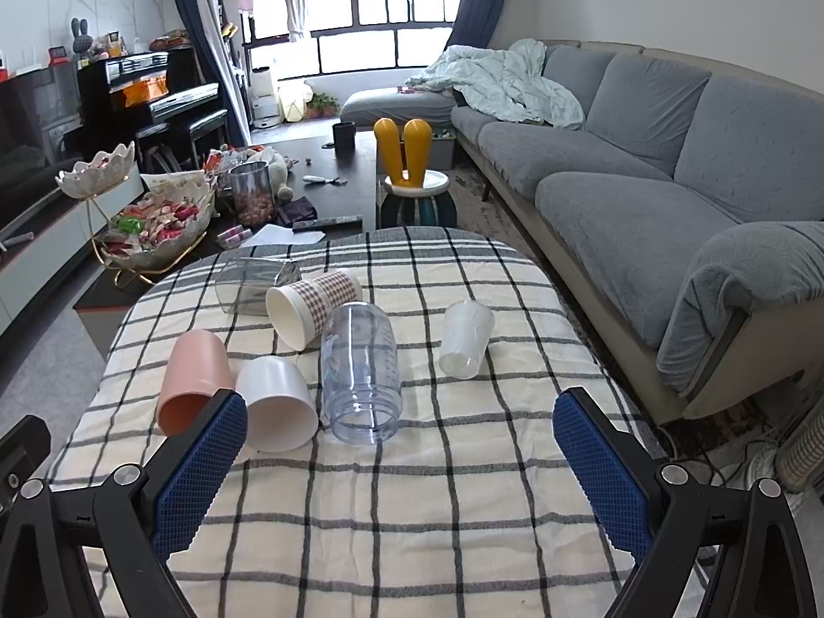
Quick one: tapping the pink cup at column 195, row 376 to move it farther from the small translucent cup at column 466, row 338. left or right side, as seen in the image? Right
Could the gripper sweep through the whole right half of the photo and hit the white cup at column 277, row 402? No
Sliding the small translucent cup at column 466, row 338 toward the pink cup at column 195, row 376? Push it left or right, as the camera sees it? Left
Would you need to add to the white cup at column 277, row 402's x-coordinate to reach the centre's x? Yes
